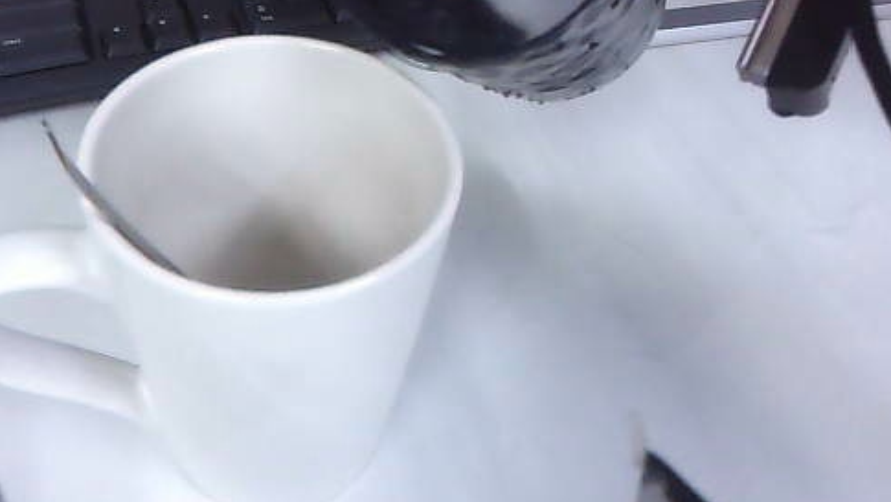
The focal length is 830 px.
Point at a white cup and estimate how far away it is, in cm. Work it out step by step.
Position in the image: (281, 164)
Edges: (133, 418), (332, 45)
Span in pixels = sqrt((332 - 133)**2 + (418 - 45)**2) = 423 px
True span ~ 12.1 cm
Distance = focal length * true span / span in pixels = 830 * 12.1 / 423 = 23.7 cm
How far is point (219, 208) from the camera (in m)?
0.247
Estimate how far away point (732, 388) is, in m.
0.298
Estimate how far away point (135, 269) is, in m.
0.164
